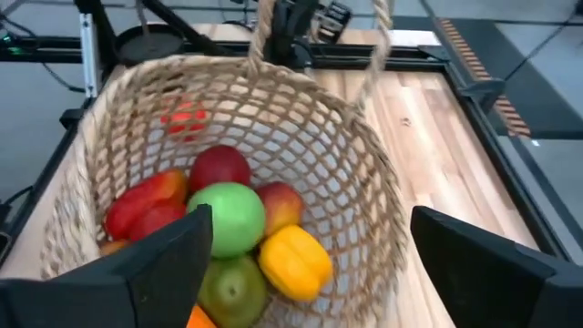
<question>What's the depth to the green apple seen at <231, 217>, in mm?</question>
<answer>289 millimetres</answer>
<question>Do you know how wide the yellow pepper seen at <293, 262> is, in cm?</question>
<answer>7.9 centimetres</answer>
